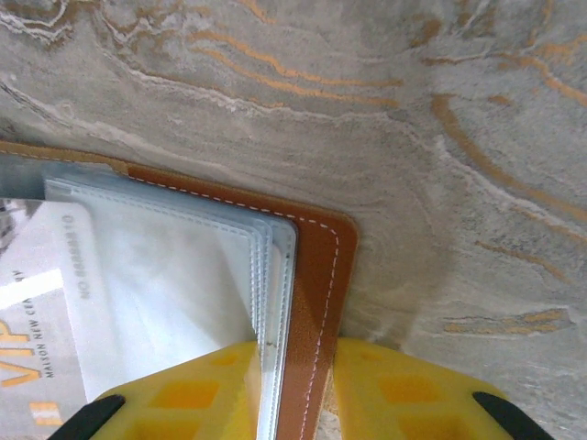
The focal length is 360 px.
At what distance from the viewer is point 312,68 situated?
0.220 ft

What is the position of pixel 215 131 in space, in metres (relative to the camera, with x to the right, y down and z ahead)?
(-0.017, -0.020, 0.079)

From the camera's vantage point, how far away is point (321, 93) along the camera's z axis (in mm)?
68

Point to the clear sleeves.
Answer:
(271, 276)

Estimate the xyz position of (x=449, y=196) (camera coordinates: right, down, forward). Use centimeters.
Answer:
(3.0, -0.5, 6.9)

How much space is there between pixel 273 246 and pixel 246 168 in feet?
0.061

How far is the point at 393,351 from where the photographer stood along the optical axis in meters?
0.081

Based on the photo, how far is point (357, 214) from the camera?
76 millimetres

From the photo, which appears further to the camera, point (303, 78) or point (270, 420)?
point (270, 420)

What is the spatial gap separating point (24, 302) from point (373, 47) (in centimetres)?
11.4

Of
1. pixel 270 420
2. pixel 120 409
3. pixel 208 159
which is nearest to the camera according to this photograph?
pixel 120 409

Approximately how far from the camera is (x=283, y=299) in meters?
0.083

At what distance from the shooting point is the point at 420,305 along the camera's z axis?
0.081 metres

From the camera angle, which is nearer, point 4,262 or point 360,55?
point 360,55

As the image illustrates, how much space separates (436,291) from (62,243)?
0.302 feet

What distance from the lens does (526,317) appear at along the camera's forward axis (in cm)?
7.4

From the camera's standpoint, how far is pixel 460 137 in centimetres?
6.4
